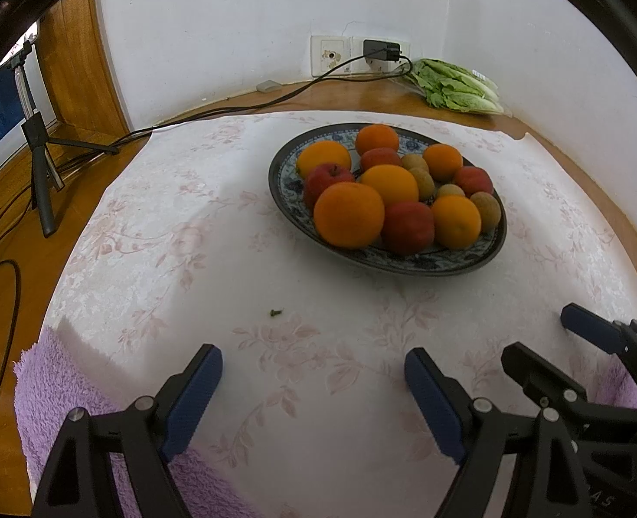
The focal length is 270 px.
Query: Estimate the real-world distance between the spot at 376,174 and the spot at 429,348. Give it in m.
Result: Roughly 0.102 m.
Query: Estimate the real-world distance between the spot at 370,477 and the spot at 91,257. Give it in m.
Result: Roughly 0.229 m.
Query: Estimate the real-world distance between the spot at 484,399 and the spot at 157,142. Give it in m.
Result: Roughly 0.375 m.
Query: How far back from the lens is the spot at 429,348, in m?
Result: Roughly 0.120 m.
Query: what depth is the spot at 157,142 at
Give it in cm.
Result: Roughly 26.4 cm.
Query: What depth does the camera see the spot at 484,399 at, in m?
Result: Roughly 0.066 m.
